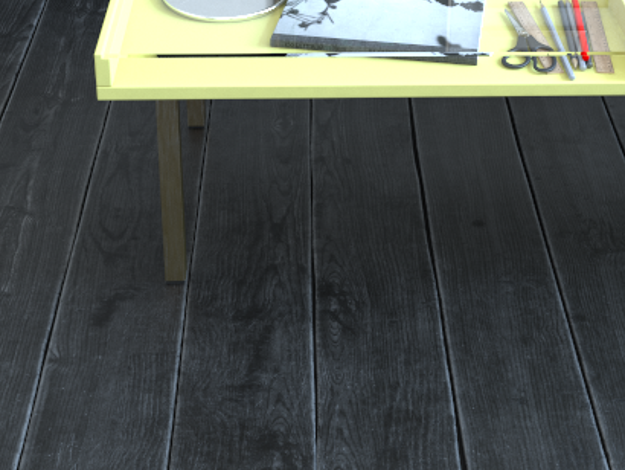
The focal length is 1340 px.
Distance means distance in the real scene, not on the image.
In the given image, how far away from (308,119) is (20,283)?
588 millimetres

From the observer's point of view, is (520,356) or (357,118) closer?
(520,356)

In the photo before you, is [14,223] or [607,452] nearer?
[607,452]

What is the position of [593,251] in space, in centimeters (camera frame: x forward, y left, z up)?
(200, -42, -3)

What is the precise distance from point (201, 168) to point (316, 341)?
469 mm

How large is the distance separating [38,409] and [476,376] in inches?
21.4

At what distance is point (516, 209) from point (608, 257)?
6.9 inches

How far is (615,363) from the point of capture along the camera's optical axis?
1.80 metres

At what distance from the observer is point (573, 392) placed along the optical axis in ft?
5.74

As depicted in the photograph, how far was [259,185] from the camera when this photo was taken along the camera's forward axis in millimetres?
2149

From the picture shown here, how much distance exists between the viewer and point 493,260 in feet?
6.50

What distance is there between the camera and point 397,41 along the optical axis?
11308 mm

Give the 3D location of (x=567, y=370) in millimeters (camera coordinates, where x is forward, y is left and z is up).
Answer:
(1785, -335, -176)

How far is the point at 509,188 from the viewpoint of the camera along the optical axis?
2.14 m

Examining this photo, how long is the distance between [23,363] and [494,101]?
37.9 inches

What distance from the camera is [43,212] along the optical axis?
82.5 inches

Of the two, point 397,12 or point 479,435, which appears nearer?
point 479,435

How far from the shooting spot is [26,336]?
1.86 m

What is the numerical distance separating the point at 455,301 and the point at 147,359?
42 cm

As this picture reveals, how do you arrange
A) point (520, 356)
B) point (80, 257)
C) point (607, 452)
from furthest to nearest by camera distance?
point (80, 257), point (520, 356), point (607, 452)

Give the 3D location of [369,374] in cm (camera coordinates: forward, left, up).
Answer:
(179, -8, -18)

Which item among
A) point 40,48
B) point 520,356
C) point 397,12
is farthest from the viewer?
point 397,12

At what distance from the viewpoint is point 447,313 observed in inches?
74.2
